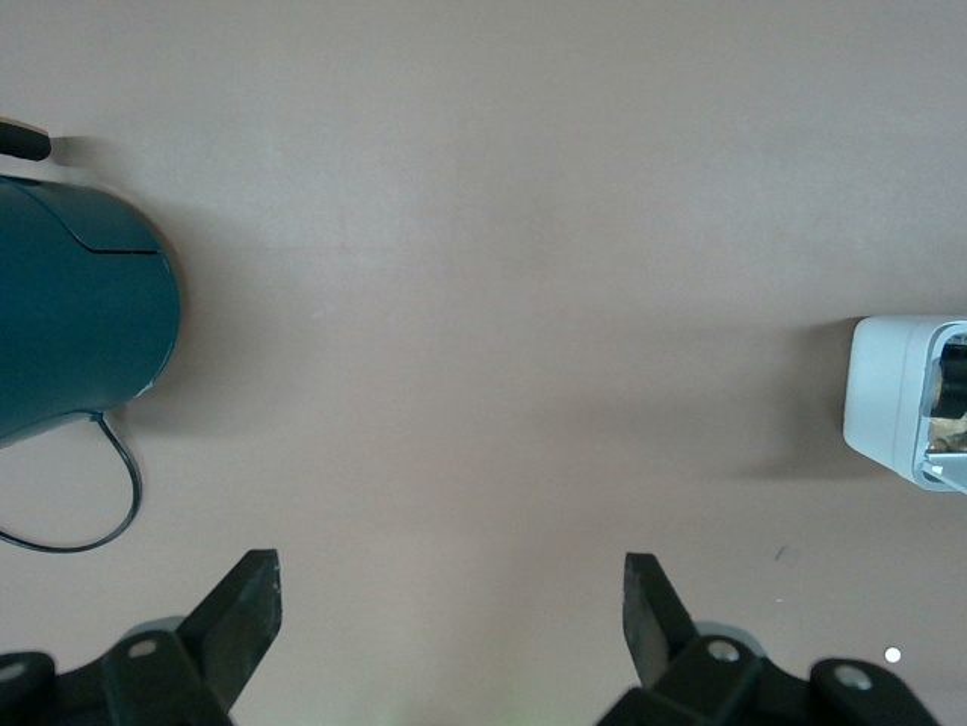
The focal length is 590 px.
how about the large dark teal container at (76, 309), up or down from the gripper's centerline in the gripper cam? up
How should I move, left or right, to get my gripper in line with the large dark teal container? left
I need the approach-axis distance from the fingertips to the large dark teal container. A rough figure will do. 29cm
